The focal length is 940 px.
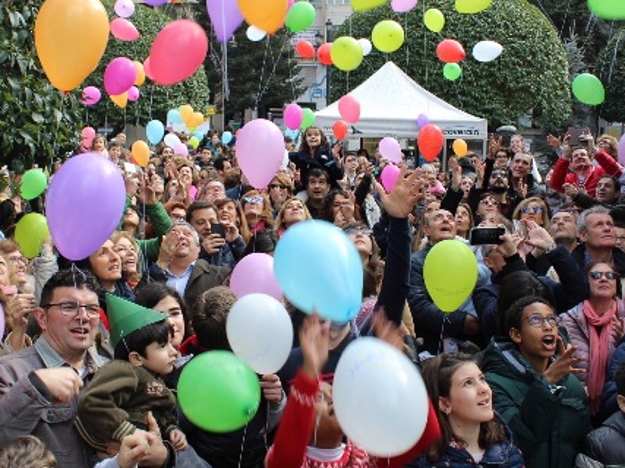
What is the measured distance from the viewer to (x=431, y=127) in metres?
10.2

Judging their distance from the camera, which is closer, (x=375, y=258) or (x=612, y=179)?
(x=375, y=258)

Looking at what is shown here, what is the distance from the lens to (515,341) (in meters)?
4.07

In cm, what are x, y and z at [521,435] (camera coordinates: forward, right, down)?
(368, 82, 79)

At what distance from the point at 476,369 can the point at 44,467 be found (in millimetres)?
1562

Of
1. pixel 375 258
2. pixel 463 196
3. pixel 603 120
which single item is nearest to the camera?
pixel 375 258

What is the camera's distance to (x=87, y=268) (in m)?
4.97

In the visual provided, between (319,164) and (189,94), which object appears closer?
(319,164)

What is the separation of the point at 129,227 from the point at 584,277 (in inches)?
122

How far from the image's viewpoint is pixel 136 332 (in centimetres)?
340

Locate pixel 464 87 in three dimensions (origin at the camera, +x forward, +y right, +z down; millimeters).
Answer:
(25909, 4191, -4051)

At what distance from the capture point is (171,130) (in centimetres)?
1500

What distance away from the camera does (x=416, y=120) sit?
1482 cm

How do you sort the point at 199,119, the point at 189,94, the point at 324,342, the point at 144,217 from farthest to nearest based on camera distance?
the point at 189,94
the point at 199,119
the point at 144,217
the point at 324,342

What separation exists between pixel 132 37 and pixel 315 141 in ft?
6.58

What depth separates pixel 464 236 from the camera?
6528mm

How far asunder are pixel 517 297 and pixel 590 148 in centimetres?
445

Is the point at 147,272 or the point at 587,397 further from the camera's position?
the point at 147,272

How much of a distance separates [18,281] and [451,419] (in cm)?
222

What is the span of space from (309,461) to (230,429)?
0.31m

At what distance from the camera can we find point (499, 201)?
7.90 m

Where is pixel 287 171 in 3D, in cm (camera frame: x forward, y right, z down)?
(816, -22, -54)

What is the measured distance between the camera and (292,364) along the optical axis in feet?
11.9
